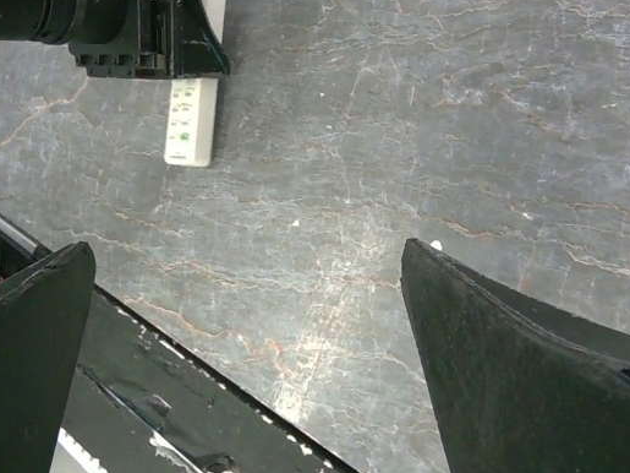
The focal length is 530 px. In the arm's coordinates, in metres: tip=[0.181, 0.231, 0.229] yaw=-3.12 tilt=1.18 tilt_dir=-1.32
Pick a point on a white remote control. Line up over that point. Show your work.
White remote control: pixel (193, 92)
Where the gripper would land: (415, 290)
Error right in the picture ≈ -0.151 m
Error up in the picture ≈ 0.156 m
Picture right, in the arm's axes = (cos(yaw), sin(yaw)) = (cos(-3.12), sin(-3.12)) = (-1.000, -0.022)
Picture up, in the arm's axes = (-sin(yaw), cos(yaw)) = (0.022, -1.000)
Move = error right * picture right + error up * picture up = -0.151 * (-1.000, -0.022) + 0.156 * (0.022, -1.000) = (0.154, -0.153) m
Target = tip + move = (0.181, 0.231) + (0.154, -0.153) = (0.335, 0.078) m
Distance to move = sqrt(0.154^2 + (-0.153)^2) = 0.217 m
Lined up before moving (within 0.02 m)? 0.217 >= 0.02, so no
